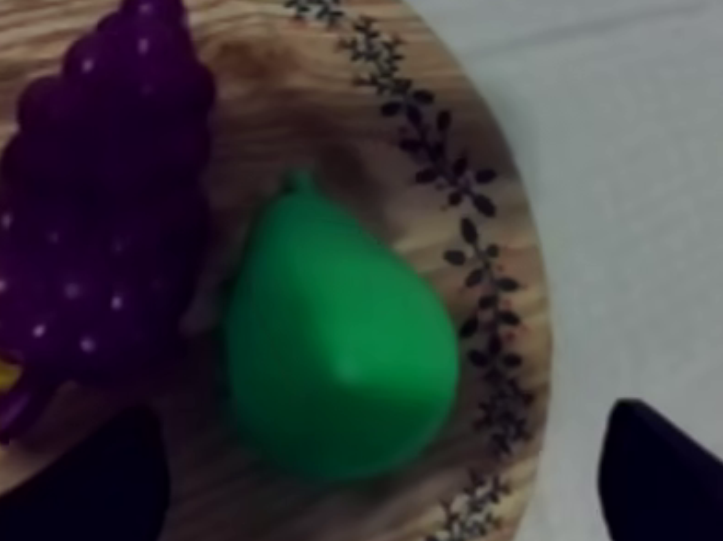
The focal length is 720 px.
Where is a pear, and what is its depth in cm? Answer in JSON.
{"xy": [343, 354], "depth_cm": 16.3}
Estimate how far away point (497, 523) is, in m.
0.22
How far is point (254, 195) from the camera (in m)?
0.21
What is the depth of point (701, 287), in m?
0.27
